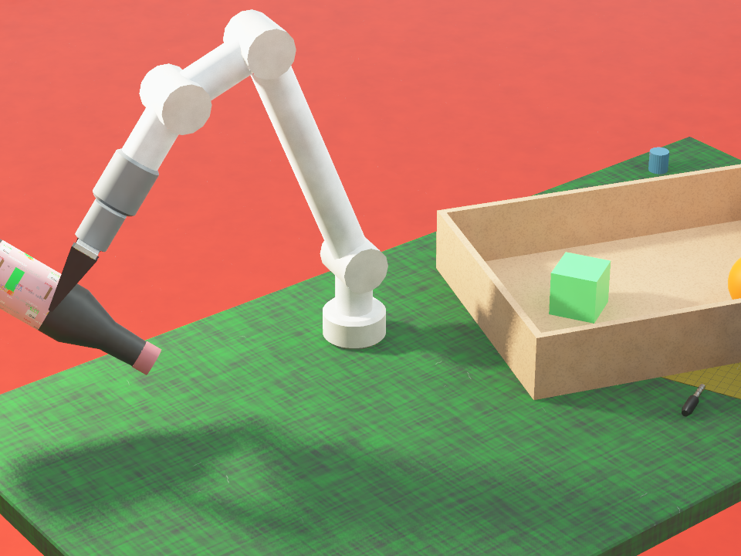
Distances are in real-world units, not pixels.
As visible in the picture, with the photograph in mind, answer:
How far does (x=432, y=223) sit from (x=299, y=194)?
0.284 metres

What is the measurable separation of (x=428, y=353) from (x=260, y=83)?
0.368 meters

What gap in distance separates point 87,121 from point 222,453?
7.534 ft

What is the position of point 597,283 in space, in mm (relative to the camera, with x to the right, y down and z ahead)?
(249, 5, 2177)

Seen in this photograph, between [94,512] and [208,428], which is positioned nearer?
[94,512]

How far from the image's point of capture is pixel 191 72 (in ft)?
6.370

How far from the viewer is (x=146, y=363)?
1.985 metres

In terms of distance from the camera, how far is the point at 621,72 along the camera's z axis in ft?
14.444

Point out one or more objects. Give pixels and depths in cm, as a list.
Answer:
- bottle (70, 316): 195.8 cm
- cap (658, 161): 252.4 cm

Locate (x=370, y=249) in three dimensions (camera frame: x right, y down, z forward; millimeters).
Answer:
(0, -31, 2106)

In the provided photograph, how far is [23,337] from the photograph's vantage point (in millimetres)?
3408

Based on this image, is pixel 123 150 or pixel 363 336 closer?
pixel 123 150

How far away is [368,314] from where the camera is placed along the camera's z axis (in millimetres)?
2154

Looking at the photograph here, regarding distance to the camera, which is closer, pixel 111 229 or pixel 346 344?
pixel 111 229

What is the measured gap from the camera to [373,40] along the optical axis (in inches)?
179.71

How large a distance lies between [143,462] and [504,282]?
0.520 m

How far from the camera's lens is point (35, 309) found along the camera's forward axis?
195.6cm

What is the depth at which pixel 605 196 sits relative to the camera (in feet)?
7.656
